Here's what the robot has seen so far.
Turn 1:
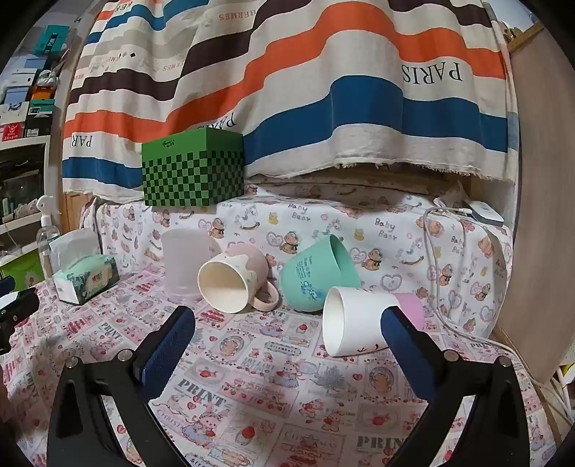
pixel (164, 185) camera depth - 370 millimetres
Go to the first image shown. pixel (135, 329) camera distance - 238 millimetres
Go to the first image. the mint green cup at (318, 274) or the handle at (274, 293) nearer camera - The mint green cup
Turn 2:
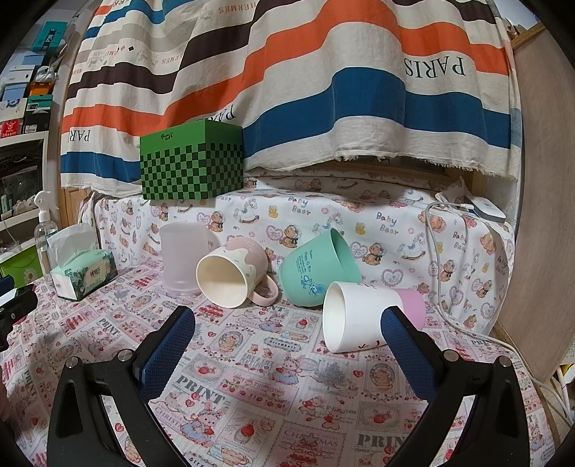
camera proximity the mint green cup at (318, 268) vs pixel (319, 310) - The mint green cup at (318, 268)
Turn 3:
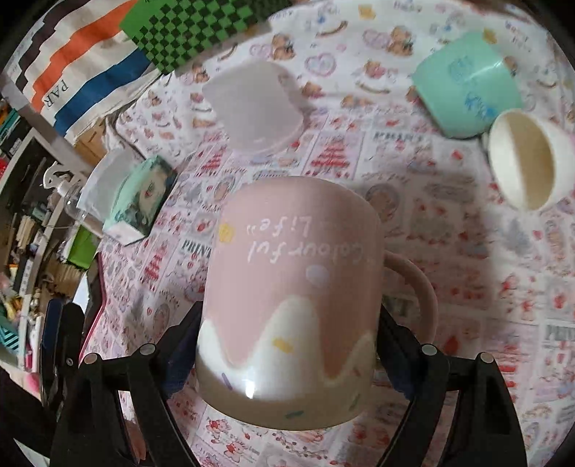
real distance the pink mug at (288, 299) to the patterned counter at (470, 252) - 139 millimetres
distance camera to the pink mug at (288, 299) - 70 millimetres
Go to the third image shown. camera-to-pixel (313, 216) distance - 80 millimetres
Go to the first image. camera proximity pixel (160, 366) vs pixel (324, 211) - Pixel (160, 366)
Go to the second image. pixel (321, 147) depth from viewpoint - 318 millimetres
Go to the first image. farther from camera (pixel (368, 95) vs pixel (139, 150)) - Pixel (139, 150)
